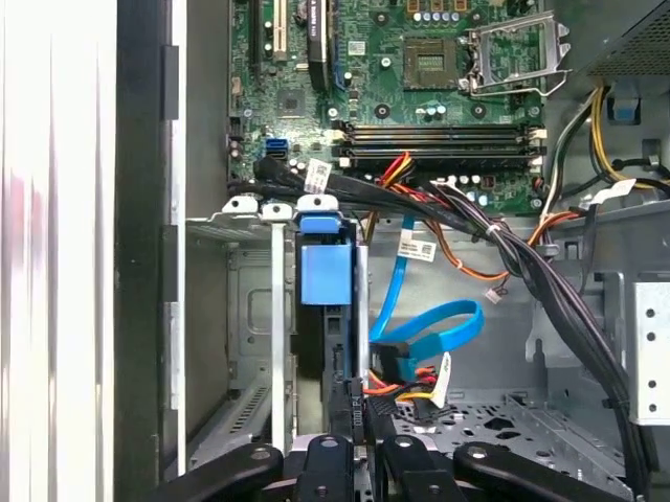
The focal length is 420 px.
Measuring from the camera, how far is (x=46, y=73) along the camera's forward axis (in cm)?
34.9

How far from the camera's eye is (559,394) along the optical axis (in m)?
0.303

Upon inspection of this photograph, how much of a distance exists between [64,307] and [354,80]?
0.304 meters

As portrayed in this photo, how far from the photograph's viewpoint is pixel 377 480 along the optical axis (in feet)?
0.376

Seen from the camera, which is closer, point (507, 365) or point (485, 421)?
point (485, 421)

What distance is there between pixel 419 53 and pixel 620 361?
0.254m

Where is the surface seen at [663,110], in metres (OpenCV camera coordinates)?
(0.265, -0.117, 0.330)

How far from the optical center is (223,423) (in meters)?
0.245

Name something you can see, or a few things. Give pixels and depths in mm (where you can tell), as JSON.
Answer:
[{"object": "disk", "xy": [326, 274], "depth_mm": 182}, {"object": "looping blue flat cable", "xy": [424, 325]}]

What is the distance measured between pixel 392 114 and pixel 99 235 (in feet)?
0.855

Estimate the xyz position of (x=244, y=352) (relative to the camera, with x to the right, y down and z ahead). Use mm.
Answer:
(-71, 78, 334)

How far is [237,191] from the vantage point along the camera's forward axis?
0.291 meters

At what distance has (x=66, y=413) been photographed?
34.5 centimetres

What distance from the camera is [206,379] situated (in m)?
0.261

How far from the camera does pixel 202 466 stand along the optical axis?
0.104m

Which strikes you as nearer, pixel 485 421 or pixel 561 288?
pixel 561 288
